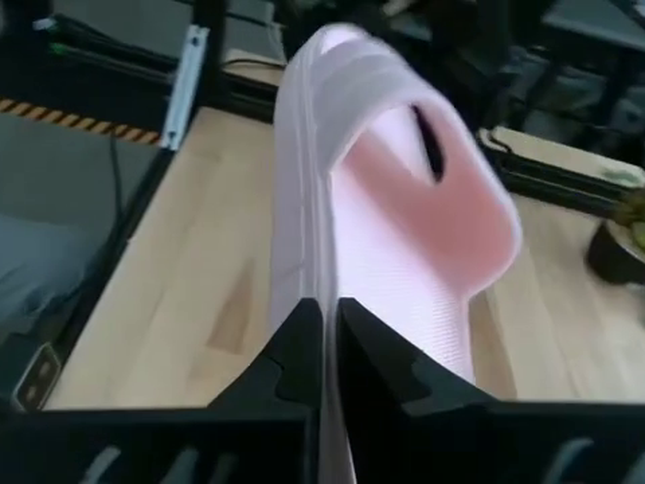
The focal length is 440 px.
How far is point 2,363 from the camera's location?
268 mm

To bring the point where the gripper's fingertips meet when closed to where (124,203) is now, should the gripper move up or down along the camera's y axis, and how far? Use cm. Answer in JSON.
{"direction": "up", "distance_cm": 6.0}

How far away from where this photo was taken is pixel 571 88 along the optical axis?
121.06 inches

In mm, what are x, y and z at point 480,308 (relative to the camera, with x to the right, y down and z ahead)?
(176, 75, 499)

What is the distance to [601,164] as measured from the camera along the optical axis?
796 mm

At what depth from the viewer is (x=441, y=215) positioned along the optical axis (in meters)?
0.197

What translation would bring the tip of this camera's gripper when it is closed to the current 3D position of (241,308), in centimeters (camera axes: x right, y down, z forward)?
(-8.1, 4.5, 30.1)

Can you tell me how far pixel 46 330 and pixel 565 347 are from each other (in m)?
0.511

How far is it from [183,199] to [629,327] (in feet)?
1.804

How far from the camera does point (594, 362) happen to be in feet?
1.613

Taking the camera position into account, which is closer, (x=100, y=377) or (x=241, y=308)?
(x=100, y=377)

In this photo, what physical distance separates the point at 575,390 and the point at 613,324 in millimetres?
131

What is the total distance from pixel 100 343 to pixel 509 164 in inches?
24.19

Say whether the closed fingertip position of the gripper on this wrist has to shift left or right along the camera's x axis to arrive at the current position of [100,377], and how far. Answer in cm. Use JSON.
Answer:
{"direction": "left", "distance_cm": 18.0}

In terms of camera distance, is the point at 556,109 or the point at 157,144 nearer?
the point at 157,144

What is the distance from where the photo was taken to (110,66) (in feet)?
1.954

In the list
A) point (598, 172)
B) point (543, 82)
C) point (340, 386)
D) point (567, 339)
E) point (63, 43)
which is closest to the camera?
point (340, 386)

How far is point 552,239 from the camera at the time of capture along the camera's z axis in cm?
61.9

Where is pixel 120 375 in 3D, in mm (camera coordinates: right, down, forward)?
(-163, 108, 338)

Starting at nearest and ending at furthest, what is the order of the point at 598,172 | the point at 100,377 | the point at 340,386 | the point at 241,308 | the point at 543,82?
1. the point at 340,386
2. the point at 100,377
3. the point at 241,308
4. the point at 598,172
5. the point at 543,82

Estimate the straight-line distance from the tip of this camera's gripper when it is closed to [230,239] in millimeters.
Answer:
367

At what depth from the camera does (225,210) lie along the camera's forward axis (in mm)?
487

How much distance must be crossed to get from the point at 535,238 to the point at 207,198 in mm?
440

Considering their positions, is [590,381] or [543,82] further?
[543,82]

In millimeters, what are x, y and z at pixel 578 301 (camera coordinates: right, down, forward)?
(311, 73, 550)

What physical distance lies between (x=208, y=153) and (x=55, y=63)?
0.271 m

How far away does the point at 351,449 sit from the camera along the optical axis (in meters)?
0.086
